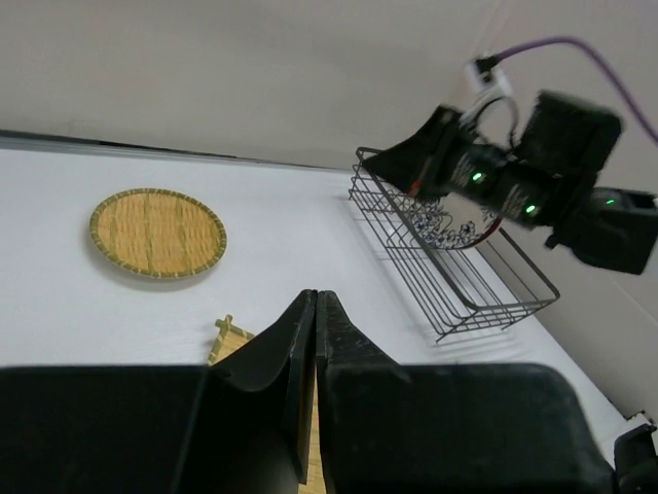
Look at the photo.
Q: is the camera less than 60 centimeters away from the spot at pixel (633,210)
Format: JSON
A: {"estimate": true}
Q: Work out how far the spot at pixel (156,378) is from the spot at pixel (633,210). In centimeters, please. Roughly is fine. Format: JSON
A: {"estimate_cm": 40}
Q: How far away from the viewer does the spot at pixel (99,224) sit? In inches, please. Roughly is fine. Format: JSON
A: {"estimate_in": 20}
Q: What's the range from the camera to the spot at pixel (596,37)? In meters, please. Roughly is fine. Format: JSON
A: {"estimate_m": 0.73}
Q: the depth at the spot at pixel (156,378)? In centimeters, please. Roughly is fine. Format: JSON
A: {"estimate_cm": 3}
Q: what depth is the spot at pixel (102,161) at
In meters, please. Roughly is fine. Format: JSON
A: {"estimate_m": 0.63}
